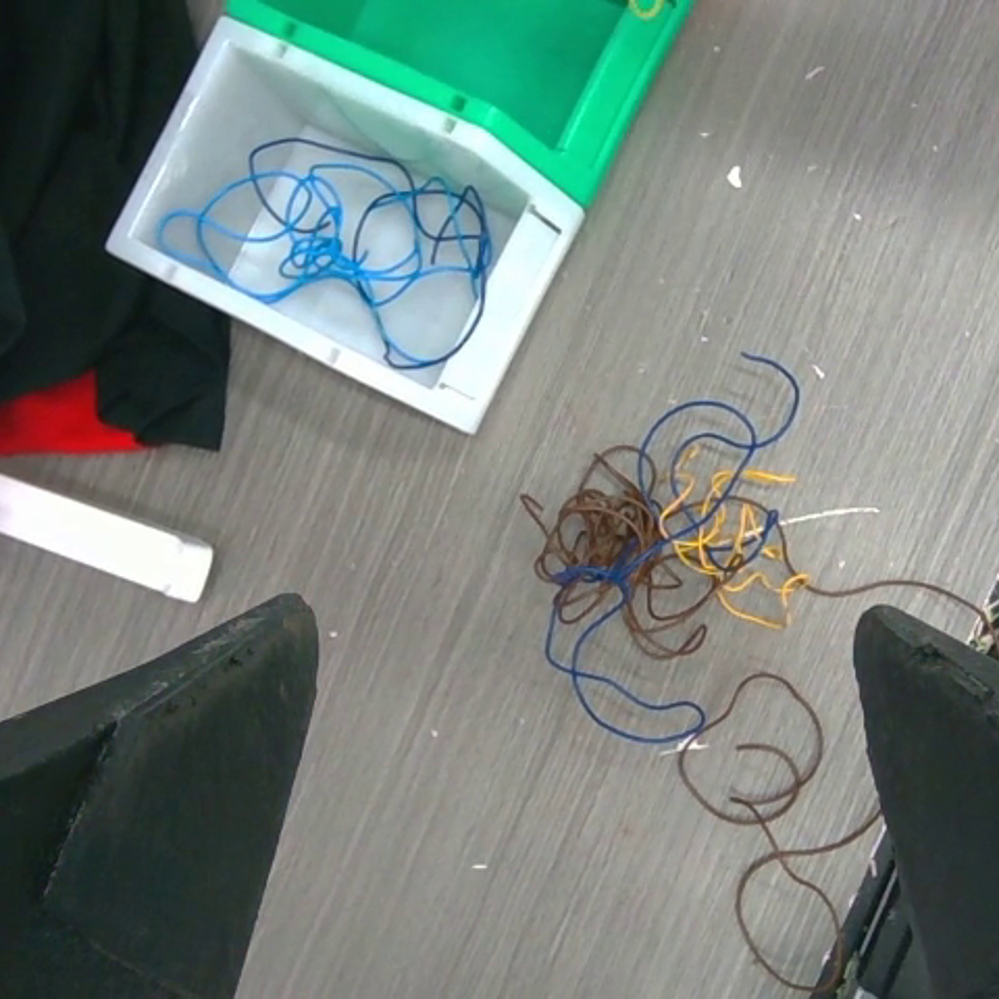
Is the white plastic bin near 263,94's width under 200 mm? yes
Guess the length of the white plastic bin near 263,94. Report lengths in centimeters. I make the white plastic bin near 263,94 about 18.3 cm.
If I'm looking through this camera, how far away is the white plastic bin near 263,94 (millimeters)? Close to 433 mm.
